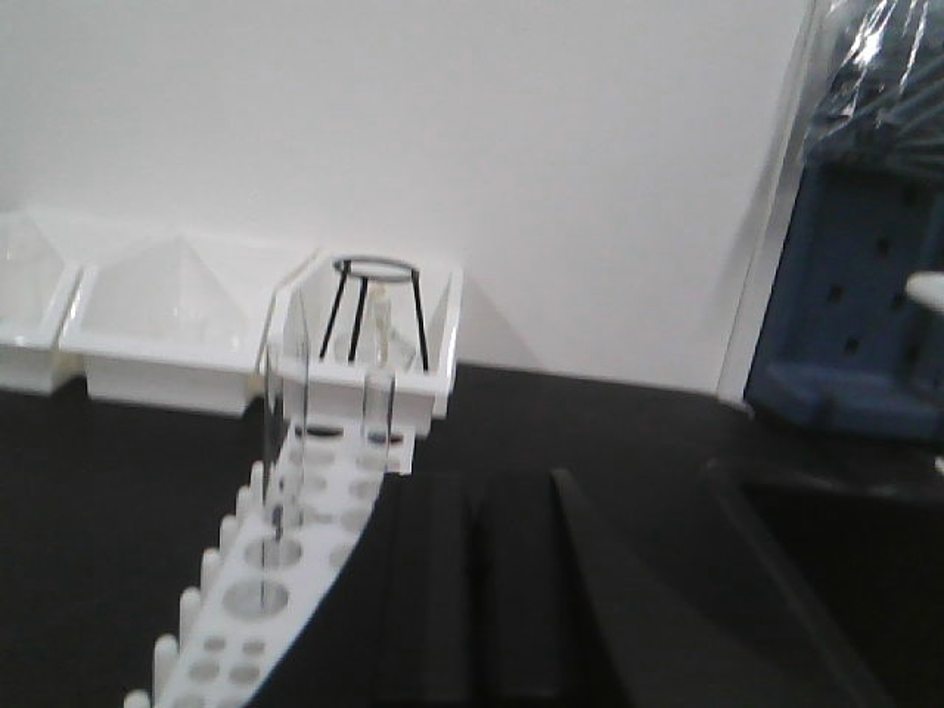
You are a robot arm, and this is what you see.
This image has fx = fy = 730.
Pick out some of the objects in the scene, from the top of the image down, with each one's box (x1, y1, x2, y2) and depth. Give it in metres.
1. blue plastic container: [745, 167, 944, 441], 0.807 m
2. white plastic tray: [0, 214, 81, 394], 0.660 m
3. white plastic tray: [60, 233, 314, 416], 0.784 m
4. white plastic tray: [273, 251, 463, 437], 0.611 m
5. black wire stand: [319, 255, 429, 373], 0.711 m
6. white perforated rack: [153, 419, 414, 708], 0.275 m

